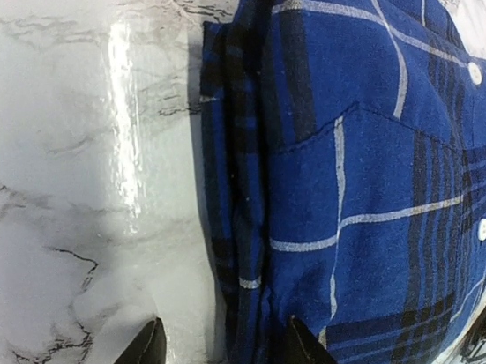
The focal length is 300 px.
**Question:** If the end effector should aim straight at the navy cloth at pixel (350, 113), what in-plane move is needed in cm?
**Answer:** Right 3.7 cm, up 7.1 cm

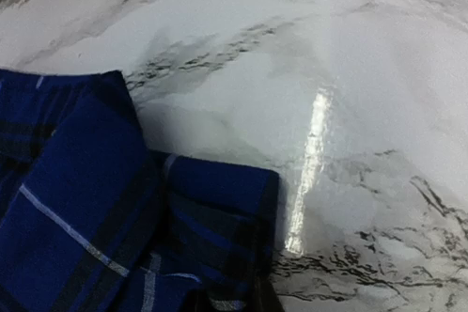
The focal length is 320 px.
**Question:** If the end effector should aim straight at the navy plaid shirt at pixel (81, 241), what in-plane move is needed in cm?
**Answer:** Left 4.8 cm, up 1.1 cm

